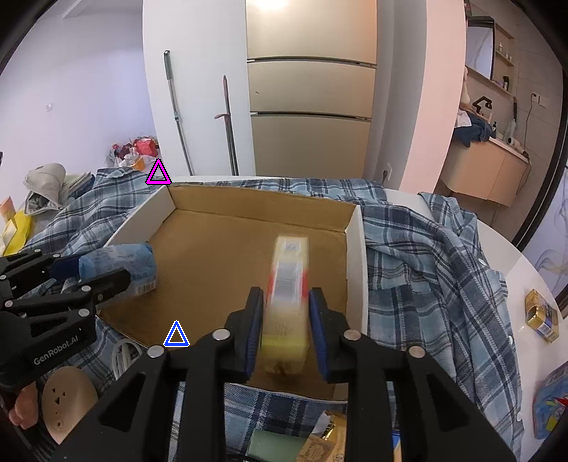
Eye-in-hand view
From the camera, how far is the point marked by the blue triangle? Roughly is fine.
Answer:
155 mm.
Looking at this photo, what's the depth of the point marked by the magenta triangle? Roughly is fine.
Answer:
2110 mm.
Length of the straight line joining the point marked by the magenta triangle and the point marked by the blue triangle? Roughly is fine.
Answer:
2504 mm.
